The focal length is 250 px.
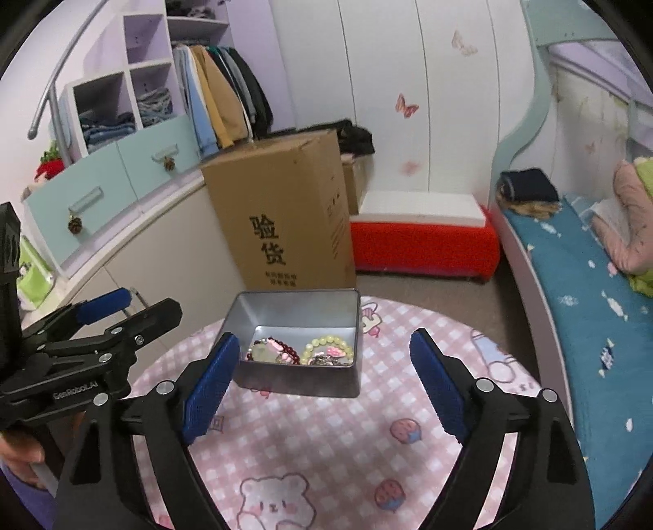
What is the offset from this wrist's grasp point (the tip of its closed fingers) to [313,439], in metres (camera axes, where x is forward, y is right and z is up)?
(0.077, -0.010, -0.128)

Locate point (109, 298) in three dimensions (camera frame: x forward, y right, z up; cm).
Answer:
(16.0, -18.5, -2.4)

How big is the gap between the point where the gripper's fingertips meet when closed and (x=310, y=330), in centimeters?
19.1

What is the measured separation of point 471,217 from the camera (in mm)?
1049

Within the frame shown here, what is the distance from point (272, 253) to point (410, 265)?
72.2 cm

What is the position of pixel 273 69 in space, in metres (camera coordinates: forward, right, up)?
(1.041, -0.269, 1.109)

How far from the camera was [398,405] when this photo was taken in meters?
0.22

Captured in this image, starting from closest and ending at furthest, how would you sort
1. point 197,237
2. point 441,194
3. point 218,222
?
point 197,237, point 218,222, point 441,194

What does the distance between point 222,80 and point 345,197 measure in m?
0.80

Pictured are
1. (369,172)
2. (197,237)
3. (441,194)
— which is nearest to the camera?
(197,237)

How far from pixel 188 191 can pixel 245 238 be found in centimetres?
30.3

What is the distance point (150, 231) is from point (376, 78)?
4.118ft

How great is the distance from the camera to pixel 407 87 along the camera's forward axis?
99.4cm

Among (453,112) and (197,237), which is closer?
(197,237)

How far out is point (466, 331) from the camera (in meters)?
0.27

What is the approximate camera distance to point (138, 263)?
0.64 m

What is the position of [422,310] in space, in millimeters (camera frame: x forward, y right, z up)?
(308, 130, -51)

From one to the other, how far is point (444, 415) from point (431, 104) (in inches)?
55.92

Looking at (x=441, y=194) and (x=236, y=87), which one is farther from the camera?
(x=441, y=194)

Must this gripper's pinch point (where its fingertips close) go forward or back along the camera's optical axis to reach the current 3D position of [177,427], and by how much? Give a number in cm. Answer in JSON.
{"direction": "back", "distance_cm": 7.5}

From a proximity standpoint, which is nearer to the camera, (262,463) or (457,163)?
(262,463)

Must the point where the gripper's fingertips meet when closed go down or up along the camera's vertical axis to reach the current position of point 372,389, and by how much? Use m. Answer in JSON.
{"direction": "down", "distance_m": 0.087}

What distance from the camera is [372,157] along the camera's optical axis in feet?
4.32

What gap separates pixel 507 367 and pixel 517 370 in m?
0.01

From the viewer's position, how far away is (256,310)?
1.015 ft

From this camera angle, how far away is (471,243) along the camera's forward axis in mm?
1071

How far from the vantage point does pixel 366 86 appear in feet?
3.46
